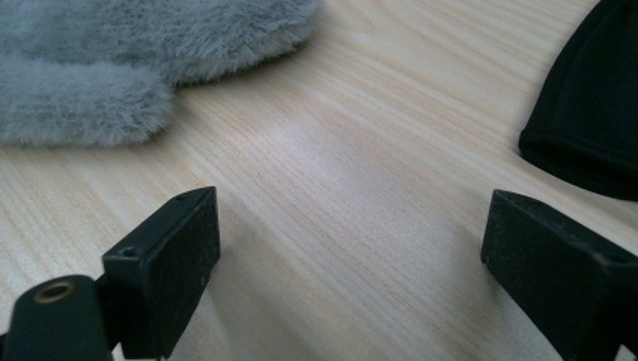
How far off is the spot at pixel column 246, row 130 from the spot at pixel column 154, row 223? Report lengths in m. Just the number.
0.067
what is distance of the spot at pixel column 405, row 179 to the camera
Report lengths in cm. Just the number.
11.8
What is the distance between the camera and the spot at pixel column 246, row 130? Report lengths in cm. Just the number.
12.8
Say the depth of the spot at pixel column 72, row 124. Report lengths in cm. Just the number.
11.2
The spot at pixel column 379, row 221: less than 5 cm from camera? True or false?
false
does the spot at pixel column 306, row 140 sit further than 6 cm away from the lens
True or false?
true
